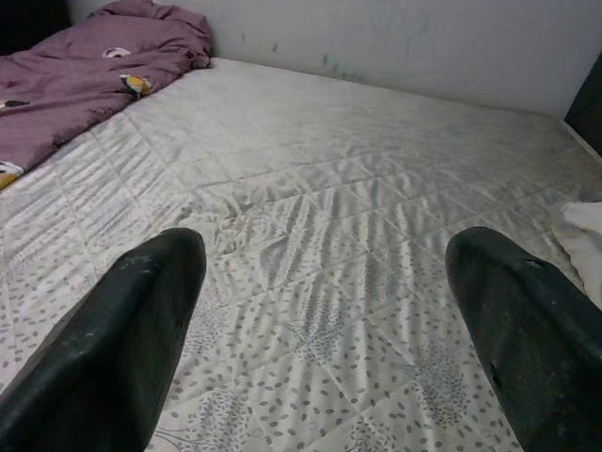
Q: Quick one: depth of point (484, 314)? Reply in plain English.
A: About 0.085 m.
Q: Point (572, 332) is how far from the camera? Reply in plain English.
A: Looks like 0.060 m.
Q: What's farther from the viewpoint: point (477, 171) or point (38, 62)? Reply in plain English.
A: Looks like point (38, 62).
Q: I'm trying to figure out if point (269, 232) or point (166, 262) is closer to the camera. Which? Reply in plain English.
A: Point (166, 262).
